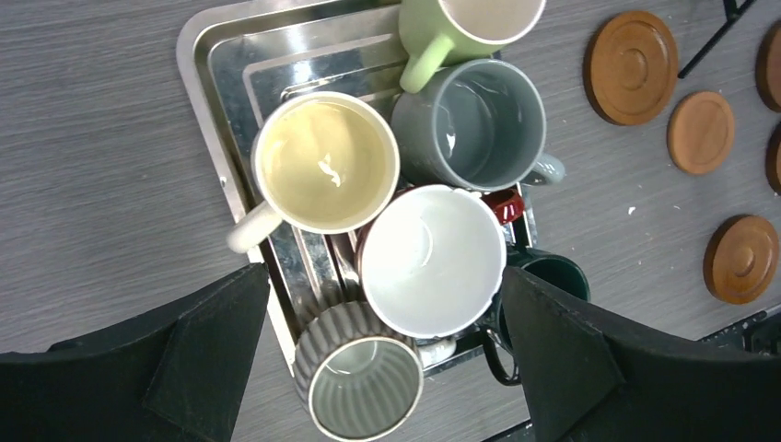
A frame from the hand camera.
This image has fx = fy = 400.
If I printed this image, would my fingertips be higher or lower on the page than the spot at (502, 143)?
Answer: lower
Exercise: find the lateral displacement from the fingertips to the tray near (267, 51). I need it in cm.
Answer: left 9.3 centimeters
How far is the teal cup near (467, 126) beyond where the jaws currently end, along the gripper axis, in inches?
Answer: roughly 8.5 inches
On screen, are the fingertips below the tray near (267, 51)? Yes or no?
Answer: yes
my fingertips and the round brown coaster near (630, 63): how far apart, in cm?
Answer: roughly 39.2 centimeters
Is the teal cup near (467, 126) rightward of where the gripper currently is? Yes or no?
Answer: yes
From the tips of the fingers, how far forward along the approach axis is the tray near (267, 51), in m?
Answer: roughly 0.220 meters
